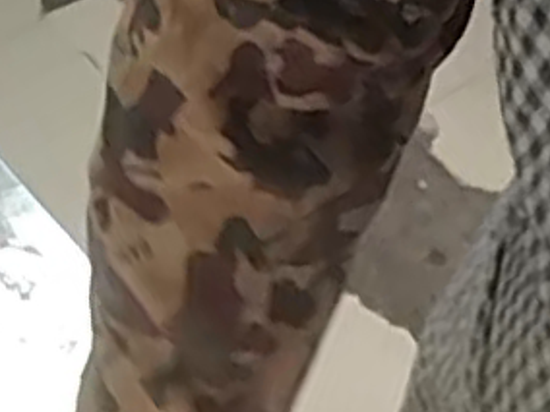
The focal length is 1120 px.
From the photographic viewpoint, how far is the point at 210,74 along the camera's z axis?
0.365 metres

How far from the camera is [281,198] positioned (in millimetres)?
409

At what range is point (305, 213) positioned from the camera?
16.52 inches

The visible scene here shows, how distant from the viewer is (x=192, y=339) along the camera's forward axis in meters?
0.439

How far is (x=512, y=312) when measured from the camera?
0.381 metres

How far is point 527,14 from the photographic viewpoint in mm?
279

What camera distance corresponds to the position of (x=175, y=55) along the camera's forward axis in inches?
14.61

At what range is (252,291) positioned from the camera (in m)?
0.435

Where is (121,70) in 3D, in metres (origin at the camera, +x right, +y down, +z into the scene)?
(-0.057, -0.050, 0.408)

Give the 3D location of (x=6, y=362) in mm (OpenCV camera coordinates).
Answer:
(-155, 90, 642)

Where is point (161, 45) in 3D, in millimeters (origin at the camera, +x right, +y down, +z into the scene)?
(-38, -54, 372)

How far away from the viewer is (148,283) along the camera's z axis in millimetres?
433
